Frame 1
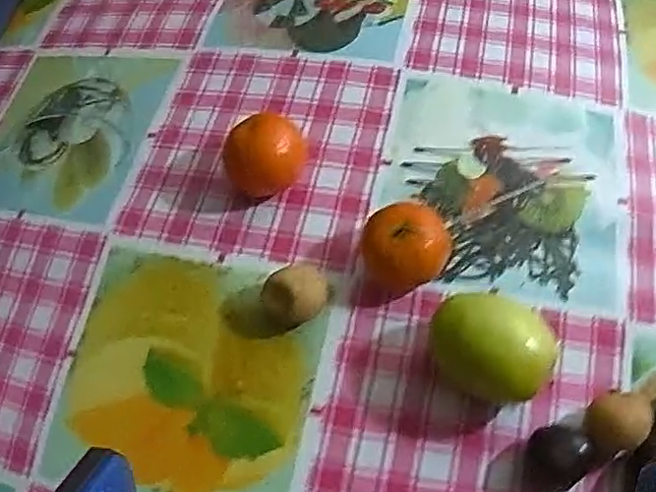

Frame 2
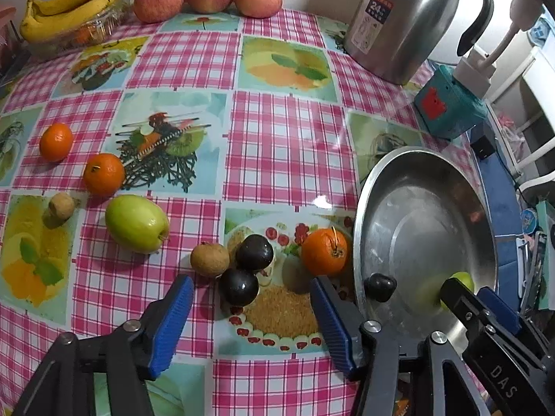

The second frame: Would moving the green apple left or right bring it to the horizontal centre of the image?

Right.

